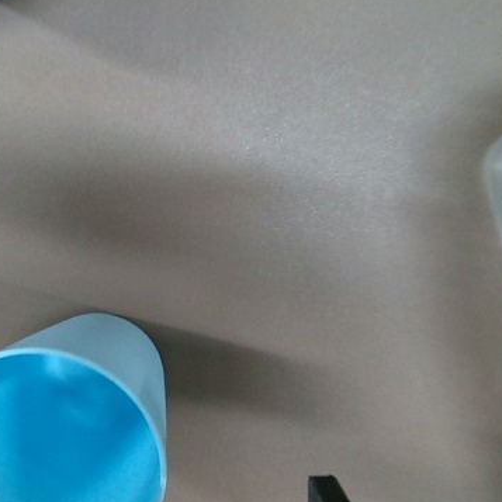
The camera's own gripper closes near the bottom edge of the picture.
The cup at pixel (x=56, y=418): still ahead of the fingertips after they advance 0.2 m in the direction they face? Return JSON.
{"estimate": false}
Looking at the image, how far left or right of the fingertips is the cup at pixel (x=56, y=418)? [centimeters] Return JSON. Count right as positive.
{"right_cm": -4.5}
